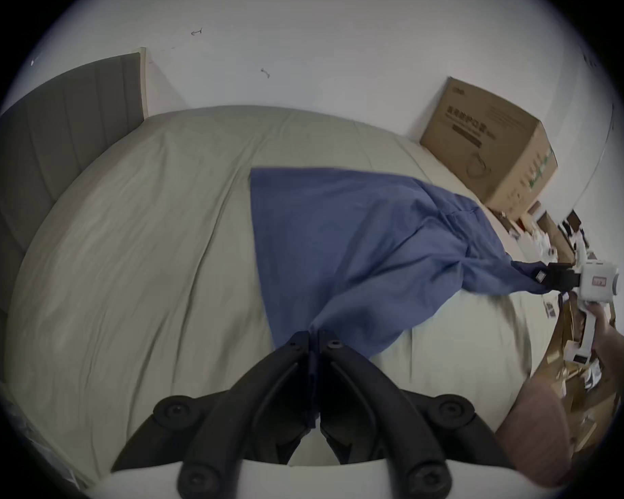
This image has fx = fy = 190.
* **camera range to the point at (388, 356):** 16.7 centimeters
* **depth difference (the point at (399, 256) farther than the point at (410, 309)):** 4.7 centimeters
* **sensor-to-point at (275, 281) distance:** 19.4 centimeters
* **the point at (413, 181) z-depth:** 41.2 centimeters
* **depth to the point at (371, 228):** 26.6 centimeters
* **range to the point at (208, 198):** 25.3 centimeters
